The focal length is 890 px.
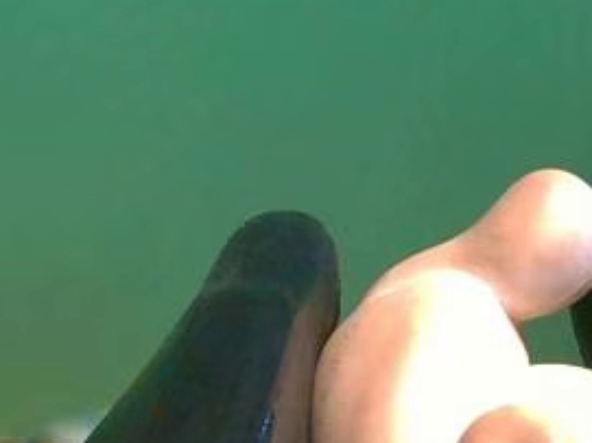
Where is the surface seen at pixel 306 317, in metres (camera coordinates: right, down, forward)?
(0.001, 0.009, 0.082)

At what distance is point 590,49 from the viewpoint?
351 mm

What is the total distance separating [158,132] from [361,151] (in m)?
0.08

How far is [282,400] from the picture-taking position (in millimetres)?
70

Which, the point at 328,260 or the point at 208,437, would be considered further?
the point at 328,260

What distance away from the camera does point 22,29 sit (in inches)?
10.85

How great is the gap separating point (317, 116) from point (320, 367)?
249mm

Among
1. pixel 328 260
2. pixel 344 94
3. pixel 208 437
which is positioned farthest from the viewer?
pixel 344 94

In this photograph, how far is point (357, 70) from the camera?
322mm

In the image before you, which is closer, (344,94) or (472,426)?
(472,426)

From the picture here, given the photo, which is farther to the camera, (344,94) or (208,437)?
(344,94)

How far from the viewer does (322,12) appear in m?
0.30

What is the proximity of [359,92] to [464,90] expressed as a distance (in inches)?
1.77

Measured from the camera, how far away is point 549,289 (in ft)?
0.27

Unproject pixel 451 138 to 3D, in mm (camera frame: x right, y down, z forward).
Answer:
(63, -33, 354)

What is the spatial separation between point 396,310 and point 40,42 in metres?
0.22

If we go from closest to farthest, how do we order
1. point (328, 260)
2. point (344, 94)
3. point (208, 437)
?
point (208, 437)
point (328, 260)
point (344, 94)

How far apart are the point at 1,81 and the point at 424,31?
14.5cm

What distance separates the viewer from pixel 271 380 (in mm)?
70

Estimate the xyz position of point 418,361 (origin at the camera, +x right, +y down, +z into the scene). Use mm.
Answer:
(11, 12, 76)

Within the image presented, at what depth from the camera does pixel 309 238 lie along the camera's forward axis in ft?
0.31

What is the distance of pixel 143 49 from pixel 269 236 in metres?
0.21

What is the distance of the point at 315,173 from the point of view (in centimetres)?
34.3
